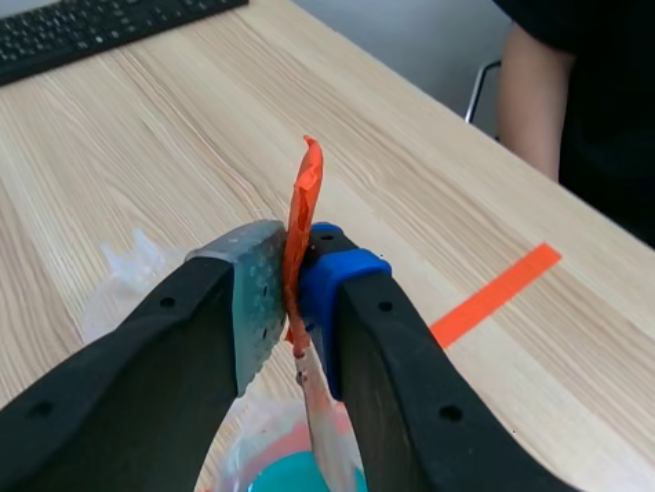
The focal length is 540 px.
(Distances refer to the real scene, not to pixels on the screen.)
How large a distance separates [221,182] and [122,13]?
0.32 m

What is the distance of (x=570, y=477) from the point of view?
33.0 cm

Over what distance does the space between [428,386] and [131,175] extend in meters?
0.48

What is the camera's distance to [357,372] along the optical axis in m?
0.09

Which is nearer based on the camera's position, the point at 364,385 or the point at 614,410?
the point at 364,385

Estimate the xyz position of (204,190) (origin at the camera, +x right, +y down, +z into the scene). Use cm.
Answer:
(-11.1, -5.0, 49.1)

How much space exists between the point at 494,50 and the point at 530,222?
0.51 meters

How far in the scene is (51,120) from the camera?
21.92 inches

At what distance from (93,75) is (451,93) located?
1.920ft

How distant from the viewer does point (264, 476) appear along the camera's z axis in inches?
12.36

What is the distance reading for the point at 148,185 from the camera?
49.7 cm

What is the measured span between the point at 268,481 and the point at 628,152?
488mm

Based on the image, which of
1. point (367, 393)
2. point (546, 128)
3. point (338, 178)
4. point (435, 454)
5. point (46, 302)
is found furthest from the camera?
point (546, 128)

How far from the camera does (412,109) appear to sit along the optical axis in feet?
1.82

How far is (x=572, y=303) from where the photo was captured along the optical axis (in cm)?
40.6

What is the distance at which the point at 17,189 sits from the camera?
49.7 cm

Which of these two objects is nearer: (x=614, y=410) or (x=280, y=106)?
(x=614, y=410)

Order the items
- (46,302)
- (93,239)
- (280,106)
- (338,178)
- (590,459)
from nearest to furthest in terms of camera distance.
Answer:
(590,459) → (46,302) → (93,239) → (338,178) → (280,106)

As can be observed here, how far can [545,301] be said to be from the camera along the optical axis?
16.08 inches

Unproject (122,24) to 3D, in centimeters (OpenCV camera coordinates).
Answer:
(-24.8, -26.9, 64.9)

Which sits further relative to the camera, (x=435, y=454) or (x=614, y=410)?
(x=614, y=410)

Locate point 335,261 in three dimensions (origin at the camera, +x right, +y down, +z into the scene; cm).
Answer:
(0.2, 0.3, 10.7)
